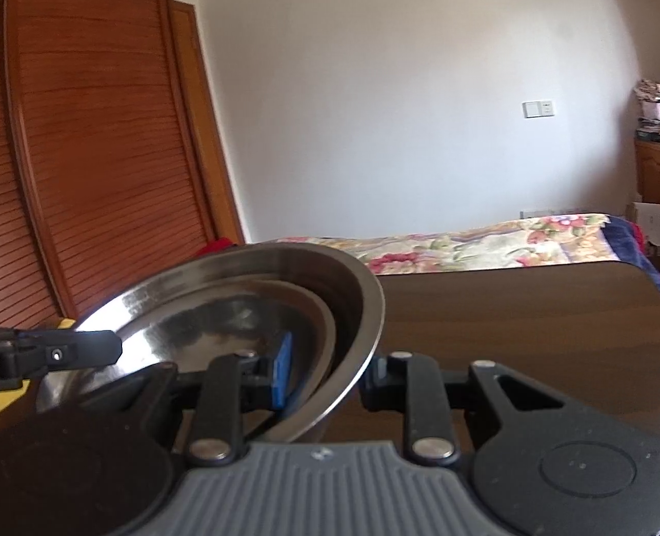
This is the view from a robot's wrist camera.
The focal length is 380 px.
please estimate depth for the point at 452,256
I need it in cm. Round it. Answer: 120 centimetres
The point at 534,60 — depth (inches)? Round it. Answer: 63 inches
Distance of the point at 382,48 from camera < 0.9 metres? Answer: no
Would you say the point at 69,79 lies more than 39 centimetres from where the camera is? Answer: yes
